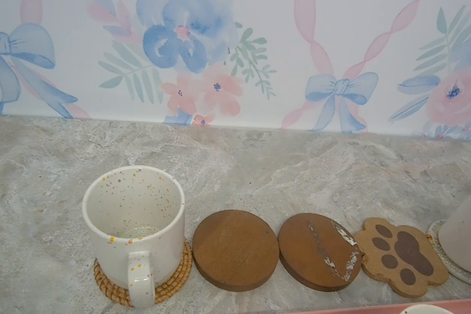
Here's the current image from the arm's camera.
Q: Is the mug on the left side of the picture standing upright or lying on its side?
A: Standing upright
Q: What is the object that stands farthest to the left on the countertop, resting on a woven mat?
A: A speckled mug
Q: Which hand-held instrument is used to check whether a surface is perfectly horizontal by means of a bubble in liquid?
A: A spirit level
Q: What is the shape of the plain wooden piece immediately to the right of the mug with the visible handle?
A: Round
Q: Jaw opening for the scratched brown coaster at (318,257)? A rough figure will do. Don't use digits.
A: eleven centimetres
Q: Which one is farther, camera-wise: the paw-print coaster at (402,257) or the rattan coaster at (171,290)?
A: the paw-print coaster
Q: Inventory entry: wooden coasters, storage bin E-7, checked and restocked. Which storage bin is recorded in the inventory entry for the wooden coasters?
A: E-7
